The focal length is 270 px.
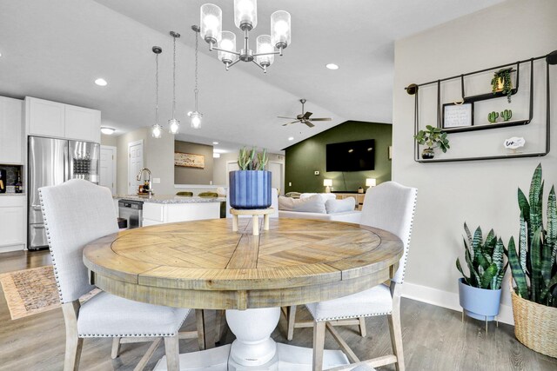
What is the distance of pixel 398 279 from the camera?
4.46ft

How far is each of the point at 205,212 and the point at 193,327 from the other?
64.3 inches

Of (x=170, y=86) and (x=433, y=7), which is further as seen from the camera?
(x=170, y=86)

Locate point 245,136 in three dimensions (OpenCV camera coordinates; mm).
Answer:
(-949, -1417, 7945)

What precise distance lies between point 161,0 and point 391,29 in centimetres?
228

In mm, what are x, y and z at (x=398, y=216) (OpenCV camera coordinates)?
(661, 173, 1510)

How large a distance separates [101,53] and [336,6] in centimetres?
333

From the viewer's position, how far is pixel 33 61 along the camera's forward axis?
3693mm

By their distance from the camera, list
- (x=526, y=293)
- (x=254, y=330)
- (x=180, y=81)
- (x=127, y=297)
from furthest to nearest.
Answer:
1. (x=180, y=81)
2. (x=526, y=293)
3. (x=254, y=330)
4. (x=127, y=297)

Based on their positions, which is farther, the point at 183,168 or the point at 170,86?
the point at 183,168

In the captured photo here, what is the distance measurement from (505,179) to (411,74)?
1243mm

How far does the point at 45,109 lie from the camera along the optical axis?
4391 mm

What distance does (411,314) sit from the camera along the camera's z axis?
7.18 ft

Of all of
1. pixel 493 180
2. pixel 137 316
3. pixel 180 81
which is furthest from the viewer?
pixel 180 81

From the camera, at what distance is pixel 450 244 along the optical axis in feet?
7.76

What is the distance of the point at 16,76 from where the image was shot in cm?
389

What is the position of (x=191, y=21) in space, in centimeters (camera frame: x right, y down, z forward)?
(-100, -189, 314)

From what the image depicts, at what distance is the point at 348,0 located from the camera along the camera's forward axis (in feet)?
7.15

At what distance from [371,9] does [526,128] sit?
1.50 m

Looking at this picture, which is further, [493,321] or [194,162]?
[194,162]

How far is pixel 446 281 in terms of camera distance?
93.1 inches

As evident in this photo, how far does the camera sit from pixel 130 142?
22.3 feet

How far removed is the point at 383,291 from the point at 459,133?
67.4 inches
